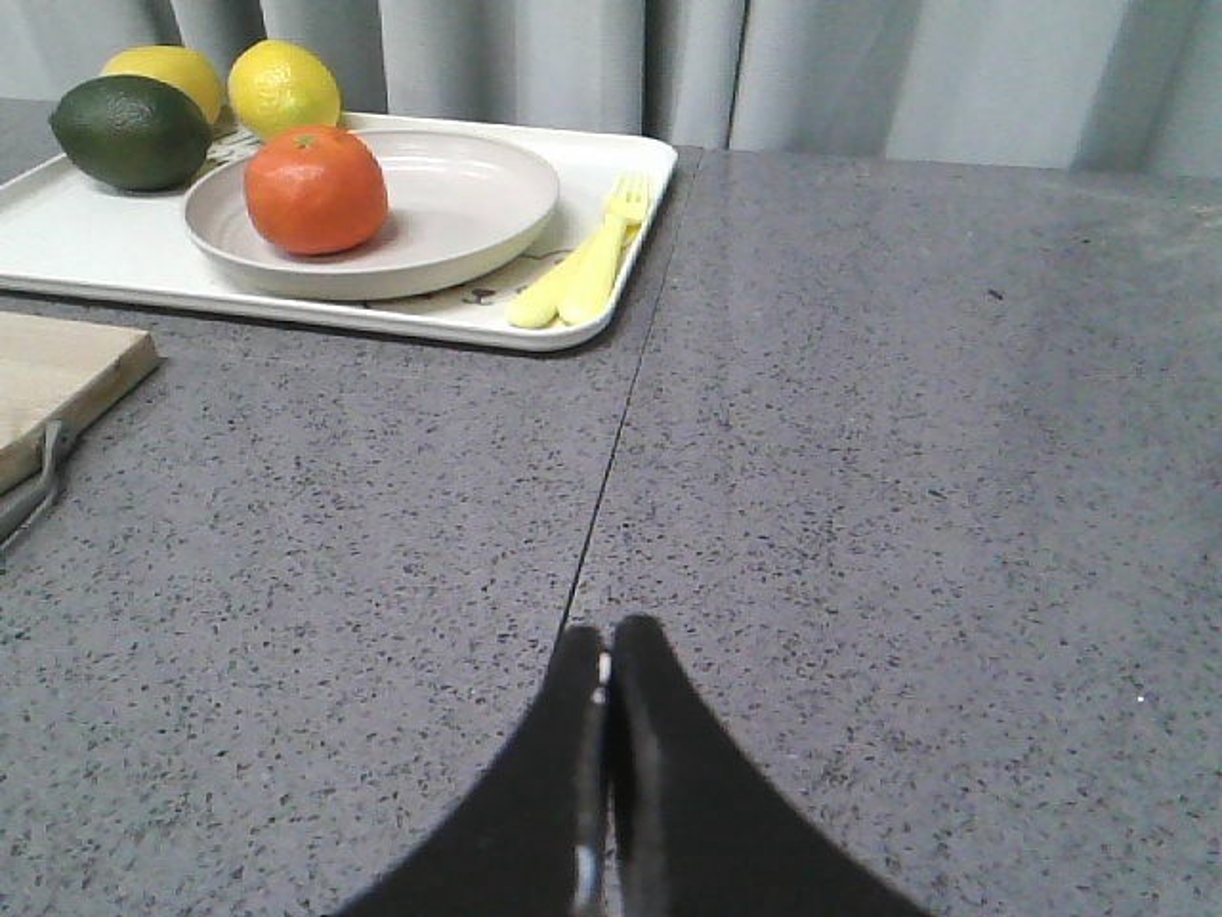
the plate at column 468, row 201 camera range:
573 mm
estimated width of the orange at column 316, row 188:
68 mm
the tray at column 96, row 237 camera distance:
528 mm
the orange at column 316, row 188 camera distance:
466 mm
